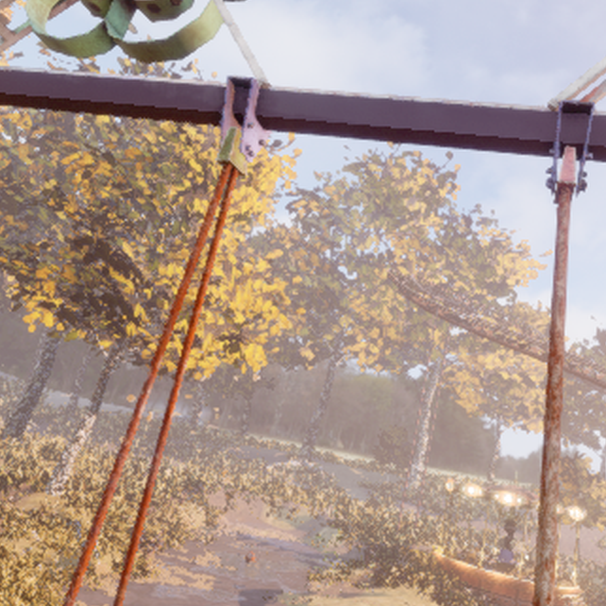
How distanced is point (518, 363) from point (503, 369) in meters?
2.98

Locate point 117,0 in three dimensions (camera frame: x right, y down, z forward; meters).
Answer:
(-0.73, -1.23, 2.42)

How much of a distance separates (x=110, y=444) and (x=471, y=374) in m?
39.5

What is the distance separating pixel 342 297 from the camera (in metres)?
67.2

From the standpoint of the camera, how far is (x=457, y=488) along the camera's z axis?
33.4m

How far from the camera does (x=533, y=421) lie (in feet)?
248

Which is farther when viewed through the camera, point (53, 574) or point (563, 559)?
point (563, 559)

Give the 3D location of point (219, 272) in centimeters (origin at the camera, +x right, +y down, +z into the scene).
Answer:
(-350, -155, 2798)

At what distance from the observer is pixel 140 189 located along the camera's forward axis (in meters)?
28.1

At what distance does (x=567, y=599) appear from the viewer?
1232 inches

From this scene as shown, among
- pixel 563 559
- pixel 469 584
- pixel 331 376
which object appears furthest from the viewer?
pixel 331 376

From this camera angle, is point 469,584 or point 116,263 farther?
point 469,584

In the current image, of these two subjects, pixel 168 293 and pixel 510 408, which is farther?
pixel 510 408

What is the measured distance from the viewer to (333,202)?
76903 millimetres

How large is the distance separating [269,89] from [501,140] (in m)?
0.81

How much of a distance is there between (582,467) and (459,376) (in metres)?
25.3

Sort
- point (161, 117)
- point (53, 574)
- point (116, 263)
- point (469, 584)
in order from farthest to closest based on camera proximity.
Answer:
1. point (469, 584)
2. point (116, 263)
3. point (53, 574)
4. point (161, 117)

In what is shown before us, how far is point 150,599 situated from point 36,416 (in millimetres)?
55823

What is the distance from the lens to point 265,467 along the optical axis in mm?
68852

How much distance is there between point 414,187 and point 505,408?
29.0 meters

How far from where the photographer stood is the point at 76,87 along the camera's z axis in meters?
2.31

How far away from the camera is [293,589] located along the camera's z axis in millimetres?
27277

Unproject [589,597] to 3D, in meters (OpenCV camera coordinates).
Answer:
(16.49, 16.49, 34.56)
